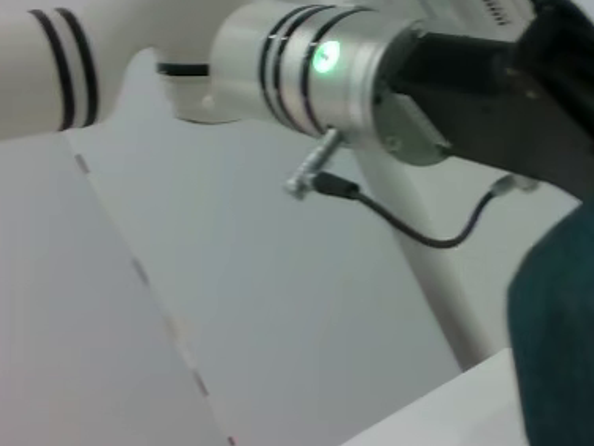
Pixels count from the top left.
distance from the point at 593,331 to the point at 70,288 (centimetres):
101.1
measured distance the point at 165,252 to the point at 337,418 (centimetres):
29.6
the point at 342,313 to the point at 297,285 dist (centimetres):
6.7
